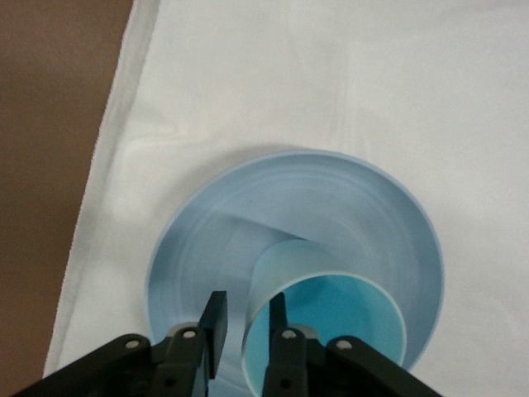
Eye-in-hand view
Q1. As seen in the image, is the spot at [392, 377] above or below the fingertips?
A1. Below

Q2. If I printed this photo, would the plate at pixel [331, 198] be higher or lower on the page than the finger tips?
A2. Higher

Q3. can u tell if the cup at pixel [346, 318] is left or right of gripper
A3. Right

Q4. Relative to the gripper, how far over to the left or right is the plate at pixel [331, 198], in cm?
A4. 5.4 centimeters to the right

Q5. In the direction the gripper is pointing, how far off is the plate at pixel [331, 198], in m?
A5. 0.060 meters

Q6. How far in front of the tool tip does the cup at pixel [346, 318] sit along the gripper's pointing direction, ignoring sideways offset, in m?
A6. 0.029 meters

